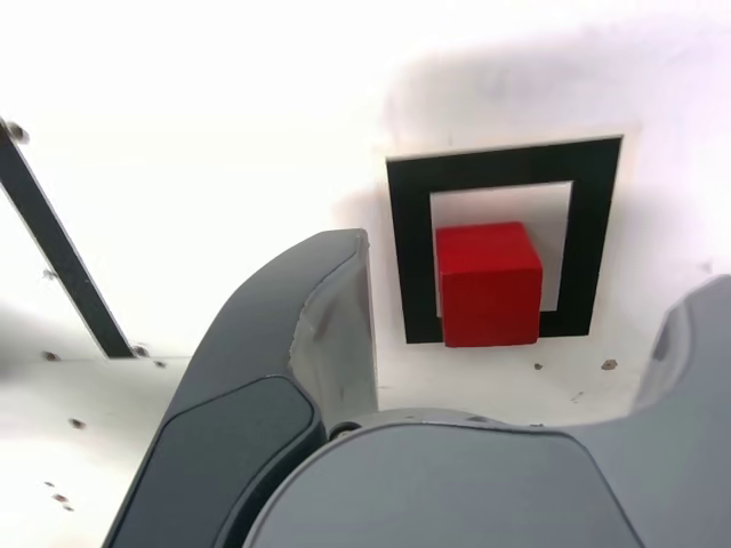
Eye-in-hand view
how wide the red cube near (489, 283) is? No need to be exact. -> 40mm.
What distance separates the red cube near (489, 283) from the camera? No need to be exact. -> 180mm.
